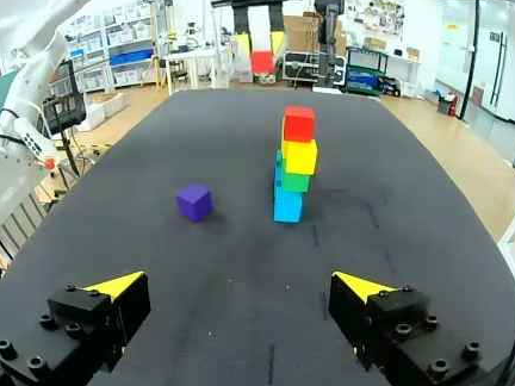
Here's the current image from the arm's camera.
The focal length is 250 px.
To grasp the small purple cube at (x=194, y=199), the gripper must open about 39 mm.
Edge to edge, the yellow cube at (x=303, y=154) spans 34 mm.
The real-world distance between the green cube at (x=297, y=184) and the small purple cube at (x=194, y=199) is approximately 116 mm.
